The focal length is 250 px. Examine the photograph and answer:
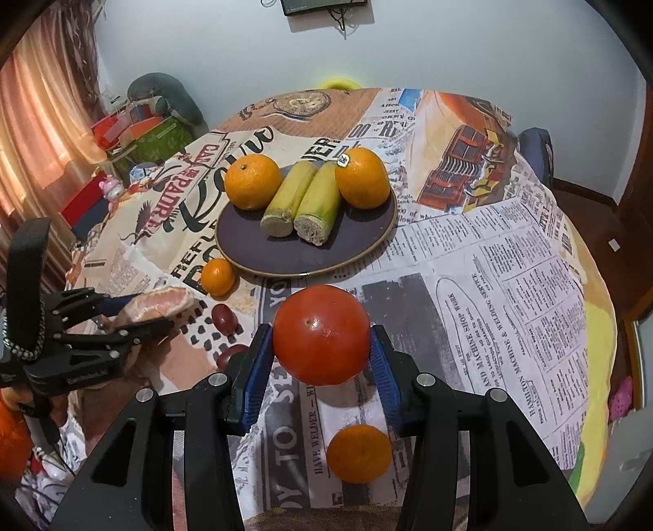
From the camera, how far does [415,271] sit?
20.9 cm

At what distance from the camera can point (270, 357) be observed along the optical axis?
105 millimetres

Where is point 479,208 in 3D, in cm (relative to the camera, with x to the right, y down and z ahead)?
(18.0, -6.9, 23.6)

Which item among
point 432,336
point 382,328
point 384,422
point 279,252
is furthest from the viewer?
point 279,252

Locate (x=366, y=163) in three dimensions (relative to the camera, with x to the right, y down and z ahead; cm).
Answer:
(4.4, -9.8, 21.5)

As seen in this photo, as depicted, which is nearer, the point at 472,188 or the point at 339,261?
the point at 339,261

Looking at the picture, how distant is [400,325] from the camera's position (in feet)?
0.592

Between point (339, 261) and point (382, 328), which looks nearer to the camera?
point (382, 328)

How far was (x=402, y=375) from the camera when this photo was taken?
8.0 cm

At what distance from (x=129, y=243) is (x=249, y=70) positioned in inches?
49.84

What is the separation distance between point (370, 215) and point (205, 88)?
1.556 meters

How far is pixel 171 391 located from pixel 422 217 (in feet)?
0.930

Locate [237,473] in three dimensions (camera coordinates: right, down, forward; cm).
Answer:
(-5.2, 13.0, 11.6)

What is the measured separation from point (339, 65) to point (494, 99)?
825mm

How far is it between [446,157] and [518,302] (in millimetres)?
232

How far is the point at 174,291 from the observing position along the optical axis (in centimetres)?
20.2

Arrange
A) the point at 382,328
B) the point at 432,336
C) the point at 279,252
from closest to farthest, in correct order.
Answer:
1. the point at 382,328
2. the point at 432,336
3. the point at 279,252

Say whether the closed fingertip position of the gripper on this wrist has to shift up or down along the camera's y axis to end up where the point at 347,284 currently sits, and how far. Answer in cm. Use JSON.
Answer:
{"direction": "up", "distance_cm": 2.5}

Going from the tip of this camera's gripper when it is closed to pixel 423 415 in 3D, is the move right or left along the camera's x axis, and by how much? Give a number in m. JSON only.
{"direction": "right", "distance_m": 0.031}

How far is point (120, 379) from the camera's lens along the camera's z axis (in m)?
0.166

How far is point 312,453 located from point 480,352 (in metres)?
0.136

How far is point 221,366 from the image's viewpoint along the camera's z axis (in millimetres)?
159

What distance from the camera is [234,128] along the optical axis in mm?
486

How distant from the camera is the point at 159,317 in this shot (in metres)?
0.186

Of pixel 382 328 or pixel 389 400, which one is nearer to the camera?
pixel 389 400

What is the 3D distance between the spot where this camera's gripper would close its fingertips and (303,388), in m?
0.054

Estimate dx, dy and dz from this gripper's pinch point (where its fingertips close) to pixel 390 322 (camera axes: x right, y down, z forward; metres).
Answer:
(0.053, 0.003, 0.054)
